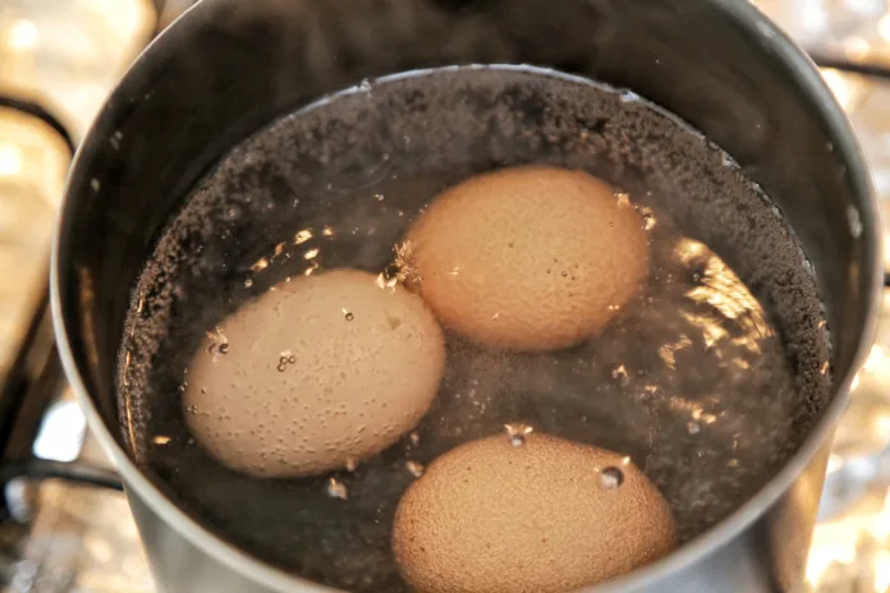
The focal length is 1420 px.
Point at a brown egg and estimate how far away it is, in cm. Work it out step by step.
Pixel: (313, 375)
Opposite edges: (188, 423), (439, 329)
Apparent span = sqrt((439 - 188)^2 + (423 - 329)^2) = 268 px
Real span ≈ 5.6 cm
Depth = focal length * real span / apparent span = 1420 * 5.6 / 268 = 29.7 cm
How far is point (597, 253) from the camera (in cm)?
31.2
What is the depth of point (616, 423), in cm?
29.3
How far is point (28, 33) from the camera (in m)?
0.40
